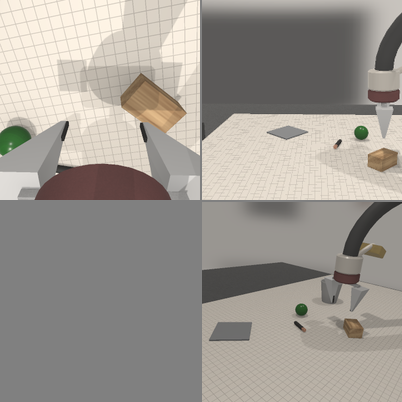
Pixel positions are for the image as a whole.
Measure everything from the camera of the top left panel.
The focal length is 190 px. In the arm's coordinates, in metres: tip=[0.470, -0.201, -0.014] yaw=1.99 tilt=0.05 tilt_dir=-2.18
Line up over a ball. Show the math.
Ball: at (11, 139)
Going straight down, the gripper lands at: (106, 97)
Gap right in the image ≈ -0.106 m
Gap up in the image ≈ -0.041 m
Image right, in the arm's axes = (cos(yaw), sin(yaw)) = (cos(1.99), sin(1.99)) = (-0.407, 0.913)
Image up, in the arm's axes = (-sin(yaw), cos(yaw)) = (-0.913, -0.407)
Move = gap right × image right + gap up × image up = -0.106 × (-0.407, 0.913) + (-0.041) × (-0.913, -0.407) = (0.081, -0.080) m
New position = tip + move = (0.470, -0.201) + (0.081, -0.080) = (0.551, -0.281) m
Length of the move = √(0.081² + (-0.080)²) = 0.114 m
Lined up before the move (within 0.02 m)? 0.114 ≥ 0.02, so no
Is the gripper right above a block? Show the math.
Block: at (152, 104)
Going straight down, the gripper lands at: (106, 97)
Gap right in the image ≈ 0.048 m
Gap up in the image ≈ 0.006 m (measured parallel to the ground, though from here the point appears below the landing spot)
Image right, in the arm's axes = (cos(yaw), sin(yaw)) = (cos(1.99), sin(1.99)) = (-0.407, 0.913)
Image up, in the arm's axes = (-sin(yaw), cos(yaw)) = (-0.913, -0.407)
Move = gap right × image right + gap up × image up = 0.048 × (-0.407, 0.913) + 0.006 × (-0.913, -0.407) = (-0.025, 0.041) m
New position = tip + move = (0.470, -0.201) + (-0.025, 0.041) = (0.445, -0.160) m
Length of the move = √((-0.025)² + 0.041²) = 0.048 m
Lined up (within 0.02 m)? 0.048 ≥ 0.02, so no
